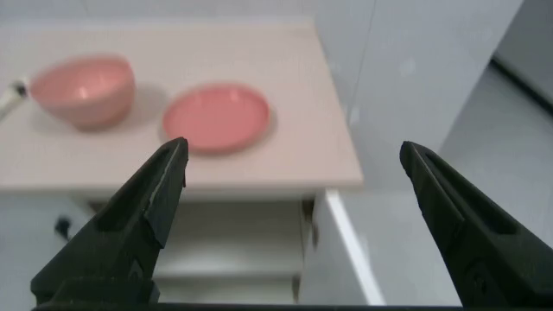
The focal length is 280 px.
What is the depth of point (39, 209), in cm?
43.0
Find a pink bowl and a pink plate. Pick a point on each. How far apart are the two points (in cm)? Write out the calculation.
Pink bowl: pixel (81, 90), depth ~ 49.5 cm
Pink plate: pixel (218, 115), depth ~ 50.4 cm
Difference in the image plane ~ 24.4 cm
Depth difference = 50.4 - 49.5 = 0.9 cm
Total distance = sqrt(difference in the image plane**2 + depth difference**2) = sqrt(24.4**2 + 0.9**2) = 24.4 cm
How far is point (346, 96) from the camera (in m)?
1.00
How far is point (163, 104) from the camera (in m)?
0.53
